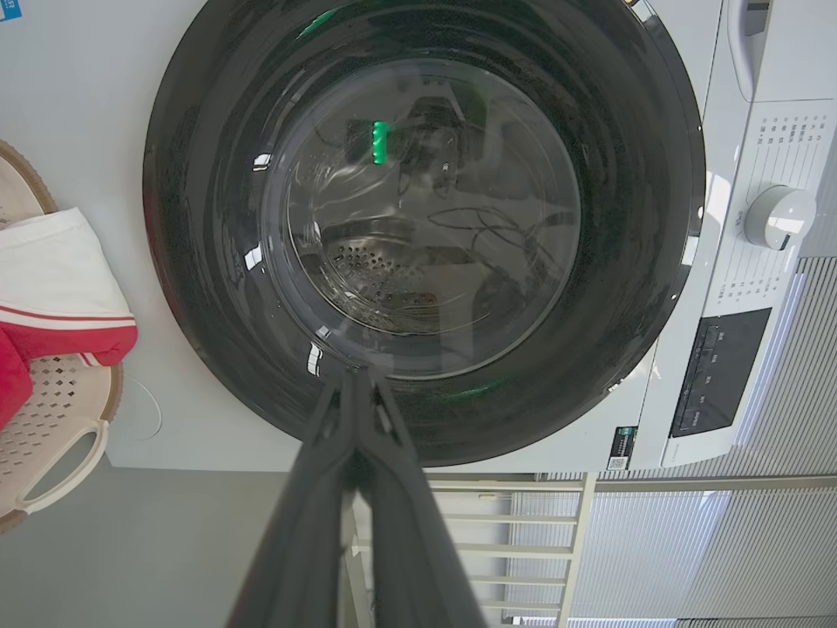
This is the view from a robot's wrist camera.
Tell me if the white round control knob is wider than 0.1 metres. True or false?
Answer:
False
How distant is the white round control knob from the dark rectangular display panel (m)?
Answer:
~0.150 metres
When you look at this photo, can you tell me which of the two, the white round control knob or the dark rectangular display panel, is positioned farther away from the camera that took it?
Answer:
The dark rectangular display panel
